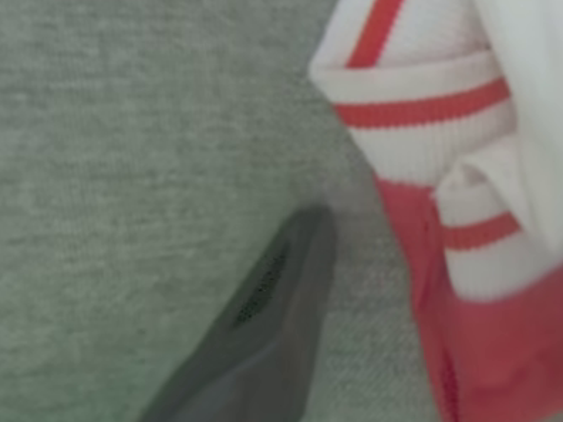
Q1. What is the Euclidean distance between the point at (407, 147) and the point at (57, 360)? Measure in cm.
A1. 5.4

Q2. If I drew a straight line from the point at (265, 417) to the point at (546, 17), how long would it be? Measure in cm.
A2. 6.0

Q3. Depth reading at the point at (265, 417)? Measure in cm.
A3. 8.3

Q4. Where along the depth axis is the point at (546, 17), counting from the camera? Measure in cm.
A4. 8.5

